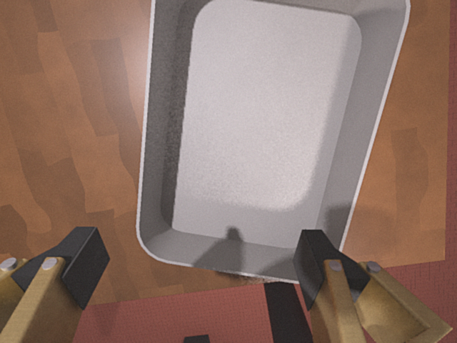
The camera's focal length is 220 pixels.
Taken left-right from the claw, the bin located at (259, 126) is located 5.5 centimetres right.
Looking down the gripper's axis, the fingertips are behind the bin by 19.1 centimetres.
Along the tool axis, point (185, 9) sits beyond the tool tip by 24.2 centimetres.
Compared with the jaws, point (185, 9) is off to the left.
